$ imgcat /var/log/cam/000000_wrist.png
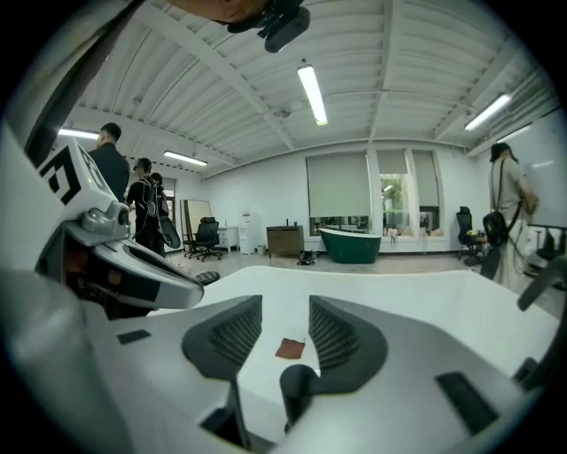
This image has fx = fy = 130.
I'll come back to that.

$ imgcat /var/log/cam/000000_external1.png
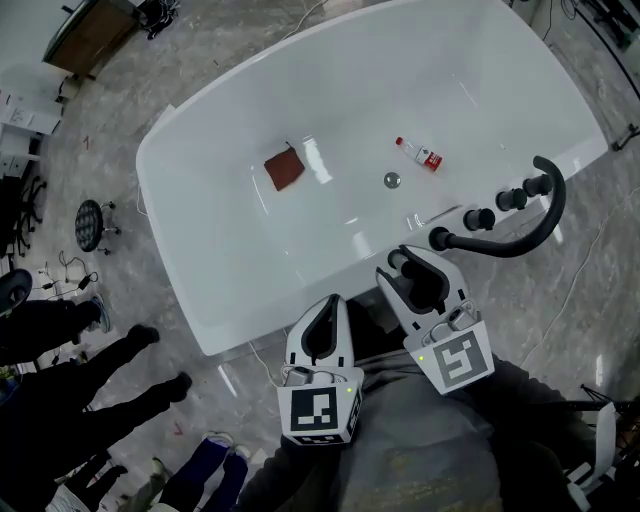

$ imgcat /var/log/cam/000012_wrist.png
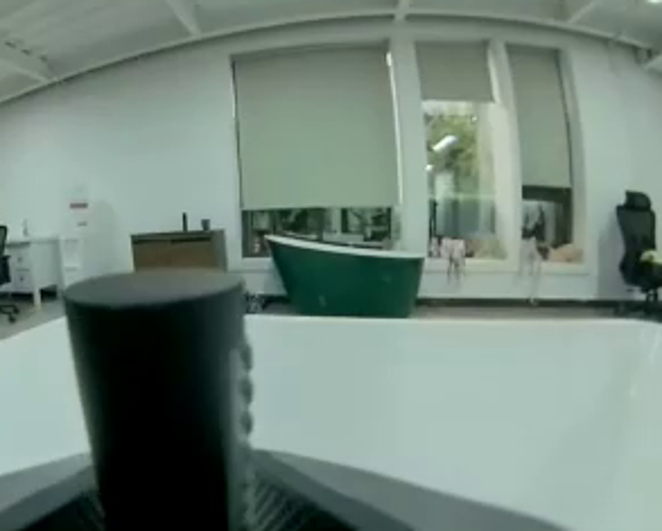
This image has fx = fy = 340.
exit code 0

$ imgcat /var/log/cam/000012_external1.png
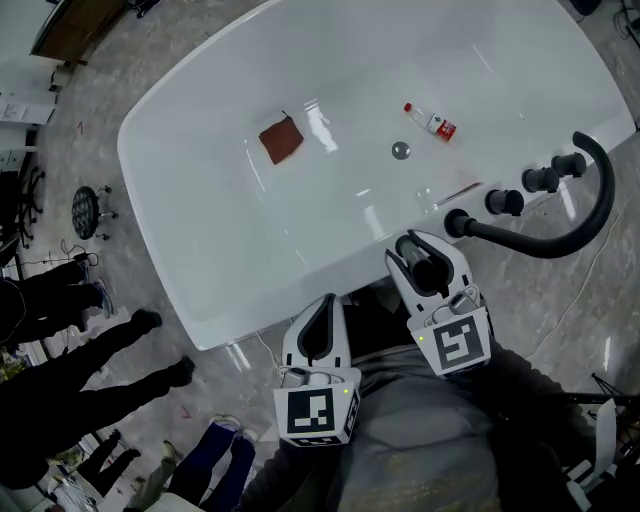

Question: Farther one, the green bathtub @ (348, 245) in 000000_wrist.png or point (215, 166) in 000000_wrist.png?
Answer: Point (215, 166) in 000000_wrist.png.

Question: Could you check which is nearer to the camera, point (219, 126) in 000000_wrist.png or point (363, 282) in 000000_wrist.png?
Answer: Point (363, 282) in 000000_wrist.png.

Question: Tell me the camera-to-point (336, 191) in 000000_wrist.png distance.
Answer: 3.0 m.

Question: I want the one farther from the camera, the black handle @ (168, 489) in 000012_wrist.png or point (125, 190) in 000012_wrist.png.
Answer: Point (125, 190) in 000012_wrist.png.

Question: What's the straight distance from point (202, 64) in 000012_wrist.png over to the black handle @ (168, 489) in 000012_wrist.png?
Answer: 3.7 m.

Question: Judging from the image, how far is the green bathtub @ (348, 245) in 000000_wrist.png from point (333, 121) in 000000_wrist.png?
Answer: 2.5 m.

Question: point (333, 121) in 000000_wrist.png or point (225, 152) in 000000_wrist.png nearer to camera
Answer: Point (333, 121) in 000000_wrist.png.

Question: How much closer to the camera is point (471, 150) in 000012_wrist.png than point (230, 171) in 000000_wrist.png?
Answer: 0.7 m.

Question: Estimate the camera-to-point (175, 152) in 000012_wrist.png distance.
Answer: 3.0 m.

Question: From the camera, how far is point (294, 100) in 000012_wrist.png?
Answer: 3.2 m.

